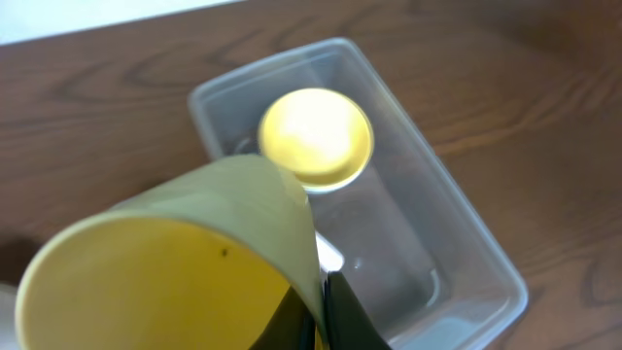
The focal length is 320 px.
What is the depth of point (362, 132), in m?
0.358
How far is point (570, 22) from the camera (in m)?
0.540
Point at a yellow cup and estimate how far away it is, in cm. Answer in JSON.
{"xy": [126, 301], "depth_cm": 10.4}
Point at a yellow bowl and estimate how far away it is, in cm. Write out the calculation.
Position in the image: (316, 134)
Edges: (275, 101), (361, 171)
Span in the image = √((361 - 275)² + (171 - 101)²) = 111 px
Physical span ≈ 11.9 cm
Distance = focal length × physical span / span in the image = 320 × 11.9 / 111 = 34.3 cm
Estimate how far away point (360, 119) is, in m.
0.353
